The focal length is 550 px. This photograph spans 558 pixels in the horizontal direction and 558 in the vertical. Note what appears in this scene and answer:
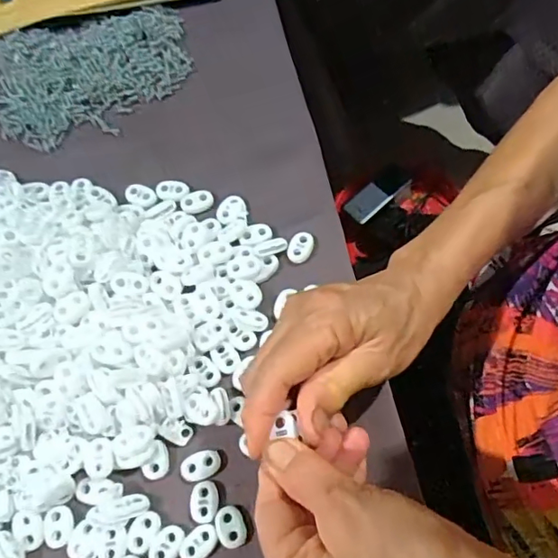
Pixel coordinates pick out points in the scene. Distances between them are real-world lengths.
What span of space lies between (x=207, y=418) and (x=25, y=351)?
113 mm

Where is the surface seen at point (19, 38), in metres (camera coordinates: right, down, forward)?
(-0.202, -0.190, 0.486)

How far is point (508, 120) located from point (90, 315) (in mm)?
880

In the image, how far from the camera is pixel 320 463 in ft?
0.751

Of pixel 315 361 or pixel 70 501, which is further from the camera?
pixel 70 501

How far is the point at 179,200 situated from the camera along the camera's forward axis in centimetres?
39.7

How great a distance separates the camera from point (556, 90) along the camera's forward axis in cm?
32.6

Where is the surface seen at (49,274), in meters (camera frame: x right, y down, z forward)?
(-0.137, -0.001, 0.359)

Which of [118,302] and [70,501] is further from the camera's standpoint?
[118,302]

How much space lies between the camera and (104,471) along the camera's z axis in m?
0.320

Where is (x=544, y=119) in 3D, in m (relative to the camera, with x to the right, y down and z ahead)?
(0.162, -0.097, 0.320)

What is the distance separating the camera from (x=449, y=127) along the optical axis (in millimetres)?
1080

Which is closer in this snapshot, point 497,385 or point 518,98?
point 497,385

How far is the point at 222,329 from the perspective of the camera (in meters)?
0.348

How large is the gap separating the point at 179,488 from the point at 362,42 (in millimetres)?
612

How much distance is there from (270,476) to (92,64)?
1.160ft

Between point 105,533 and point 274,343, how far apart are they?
15.1 centimetres

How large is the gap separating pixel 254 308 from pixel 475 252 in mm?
140

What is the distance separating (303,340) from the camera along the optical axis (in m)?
0.254

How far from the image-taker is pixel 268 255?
1.206ft

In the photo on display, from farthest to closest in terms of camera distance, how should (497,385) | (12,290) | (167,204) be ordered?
(167,204), (12,290), (497,385)

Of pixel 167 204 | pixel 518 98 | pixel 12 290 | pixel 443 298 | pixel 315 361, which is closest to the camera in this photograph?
pixel 315 361

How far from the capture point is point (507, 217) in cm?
30.2
